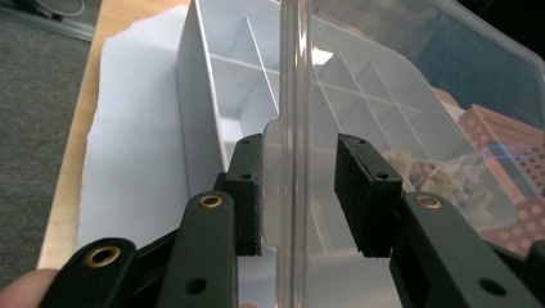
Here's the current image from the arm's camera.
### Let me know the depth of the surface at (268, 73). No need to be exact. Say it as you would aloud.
Twenty-four centimetres.

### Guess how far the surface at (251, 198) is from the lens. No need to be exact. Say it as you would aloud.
Eight centimetres.

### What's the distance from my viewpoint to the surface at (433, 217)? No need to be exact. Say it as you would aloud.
Seven centimetres.

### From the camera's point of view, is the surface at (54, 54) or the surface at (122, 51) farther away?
The surface at (54, 54).

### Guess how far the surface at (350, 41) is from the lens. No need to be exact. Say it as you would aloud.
Nineteen centimetres.

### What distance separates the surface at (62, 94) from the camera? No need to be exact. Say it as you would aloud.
Ninety-three centimetres.

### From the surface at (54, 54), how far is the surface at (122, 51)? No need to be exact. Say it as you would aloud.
One hundred three centimetres.

